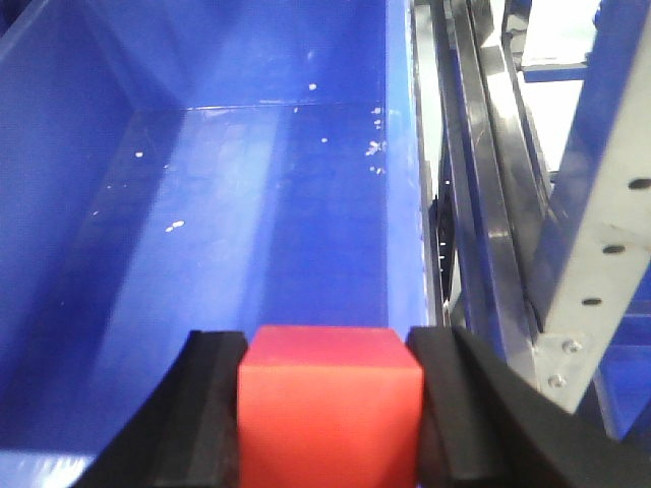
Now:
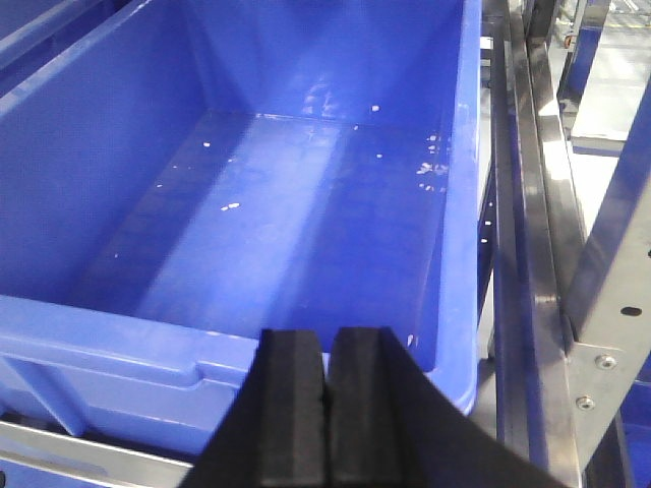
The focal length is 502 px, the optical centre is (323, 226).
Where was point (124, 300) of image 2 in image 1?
[79, 353]
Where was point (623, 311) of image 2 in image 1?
[584, 304]
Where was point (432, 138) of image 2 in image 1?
[377, 111]
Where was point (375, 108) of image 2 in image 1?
[312, 86]
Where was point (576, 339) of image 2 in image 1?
[541, 330]
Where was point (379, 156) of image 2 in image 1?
[325, 140]
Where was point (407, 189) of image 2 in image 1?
[357, 176]
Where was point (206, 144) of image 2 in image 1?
[139, 154]
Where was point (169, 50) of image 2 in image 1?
[73, 63]
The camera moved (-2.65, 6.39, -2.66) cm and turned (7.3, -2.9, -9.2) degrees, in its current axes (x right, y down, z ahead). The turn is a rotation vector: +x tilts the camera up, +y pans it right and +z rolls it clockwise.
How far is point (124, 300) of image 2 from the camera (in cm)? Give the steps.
Same point in image 1: (79, 353)
Lens distortion: small
Corrected for the turn = (79, 353) rotated by (-7.3, 2.9, 9.2) degrees = (79, 379)
Disparity in y = 379 - 300 = 79 px
Pixels from centre = 379 - 226 = 153 px
Depth = (focal length × move down - pixels from centre × move ahead) / disparity = (502 × 6.39 - 153 × (-2.66)) / 79 = (3207.78 - (-406.98)) / 79 = 3614.76 / 79 = 45.8 cm
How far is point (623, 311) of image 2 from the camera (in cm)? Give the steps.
Same point in image 1: (584, 304)
Lens distortion: small
Corrected for the turn = (584, 304) rotated by (-7.3, 2.9, 9.2) degrees = (605, 420)
Disparity in y = 420 - 311 = 109 px
Pixels from centre = 420 - 226 = 194 px
Depth = (focal length × move down - pixels from centre × move ahead) / disparity = (502 × 6.39 - 194 × (-2.66)) / 109 = (3207.78 - (-516.04)) / 109 = 3723.82 / 109 = 34.2 cm
